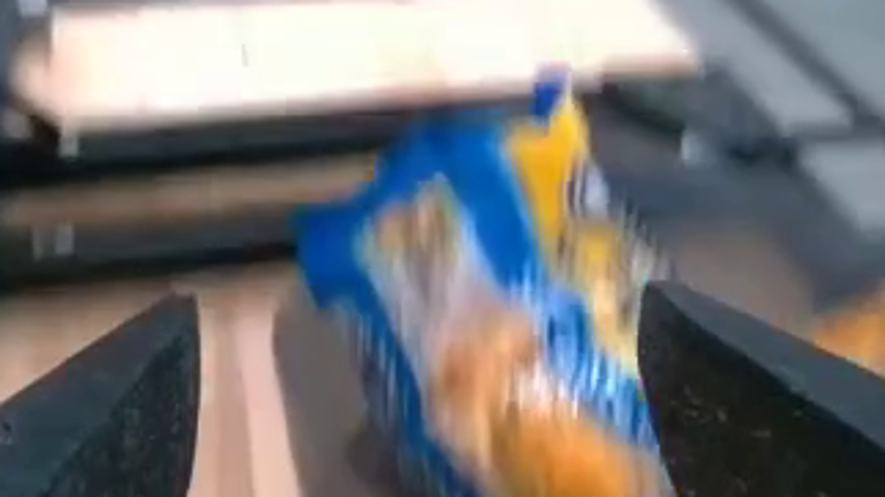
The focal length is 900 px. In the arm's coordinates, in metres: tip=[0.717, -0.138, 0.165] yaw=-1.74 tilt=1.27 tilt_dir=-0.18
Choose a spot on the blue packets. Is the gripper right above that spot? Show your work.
Blue packets: pixel (509, 372)
Going straight down, the gripper lands: below the image
Offset right in the image: about 0.040 m
Offset up in the image: about 0.081 m
Image right, in the arm's axes = (cos(yaw), sin(yaw)) = (cos(-1.74), sin(-1.74)) = (-0.168, -0.986)
Image up, in the arm's axes = (-sin(yaw), cos(yaw)) = (0.986, -0.168)
Move = offset right * image right + offset up * image up = 0.040 * (-0.168, -0.986) + 0.081 * (0.986, -0.168) = (0.073, -0.053) m
Goal = tip + move = (0.717, -0.138) + (0.073, -0.053) = (0.790, -0.191) m
Distance to move = sqrt(0.073^2 + (-0.053)^2) = 0.090 m
Lined up (within 0.02 m)? 0.090 >= 0.02, so no
